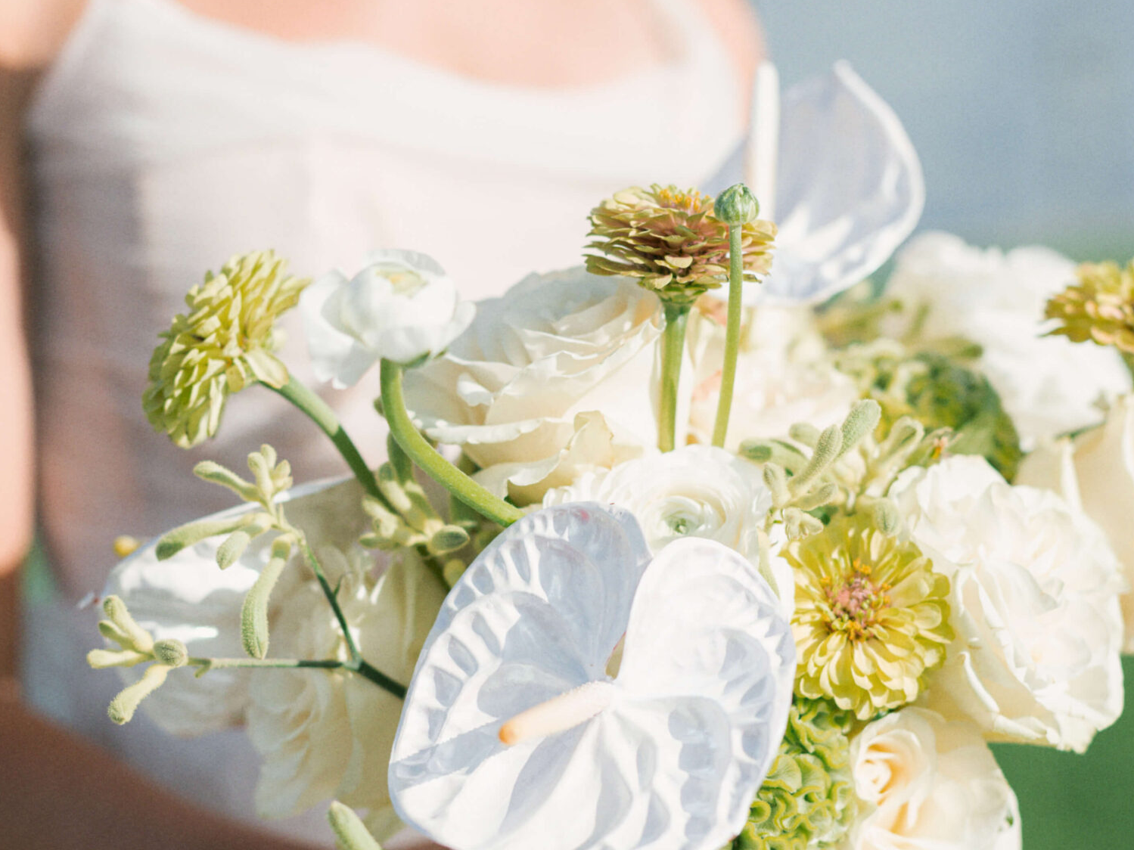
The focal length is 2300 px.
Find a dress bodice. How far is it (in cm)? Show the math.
Position in the image: (301, 187)
Edges: (34, 327), (713, 31)
Span in pixels = sqrt((713 - 34)^2 + (327 - 31)^2) = 741 px
True span ≈ 30.6 cm
Depth = focal length * true span / span in pixels = 2300 * 30.6 / 741 = 95.0 cm
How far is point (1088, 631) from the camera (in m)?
0.688
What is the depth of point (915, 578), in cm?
67.1
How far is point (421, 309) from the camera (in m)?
0.645
